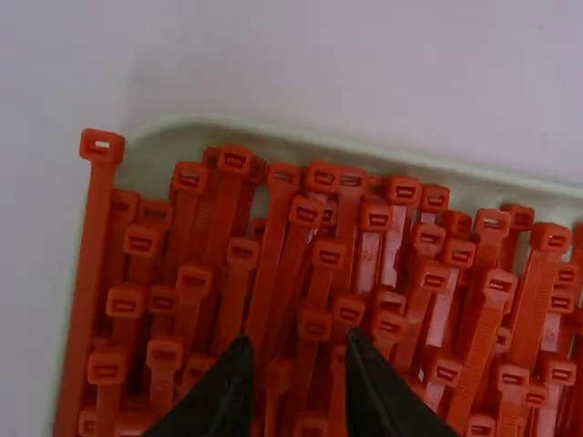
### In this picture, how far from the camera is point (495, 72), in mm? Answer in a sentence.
It's 120 millimeters away.

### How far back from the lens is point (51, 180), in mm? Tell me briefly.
Around 105 millimeters.

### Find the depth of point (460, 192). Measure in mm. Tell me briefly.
Estimated at 116 millimeters.

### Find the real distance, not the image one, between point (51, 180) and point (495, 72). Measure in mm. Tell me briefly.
147 millimeters or so.

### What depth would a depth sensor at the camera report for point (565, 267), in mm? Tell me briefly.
117 millimeters.

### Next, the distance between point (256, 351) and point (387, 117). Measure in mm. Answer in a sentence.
I get 84 millimeters.

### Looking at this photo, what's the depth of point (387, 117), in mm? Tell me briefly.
116 millimeters.

